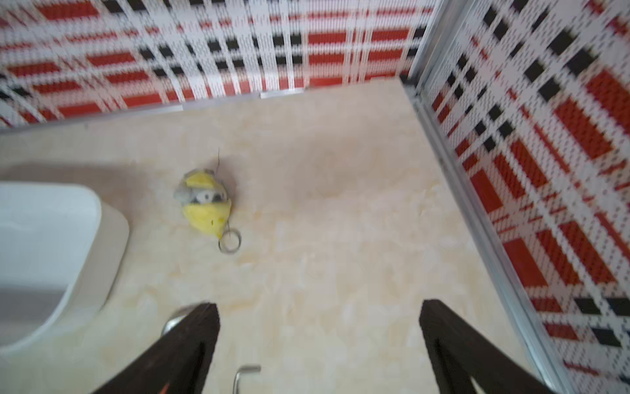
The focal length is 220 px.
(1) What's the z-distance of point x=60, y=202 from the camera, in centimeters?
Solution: ~30.3 cm.
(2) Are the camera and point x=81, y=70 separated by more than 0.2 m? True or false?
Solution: True.
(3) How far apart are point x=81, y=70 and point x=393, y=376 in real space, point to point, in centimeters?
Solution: ~62.7 cm.
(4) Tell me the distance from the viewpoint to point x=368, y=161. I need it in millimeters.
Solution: ~396 mm.
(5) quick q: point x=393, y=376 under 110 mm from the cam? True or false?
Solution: False.
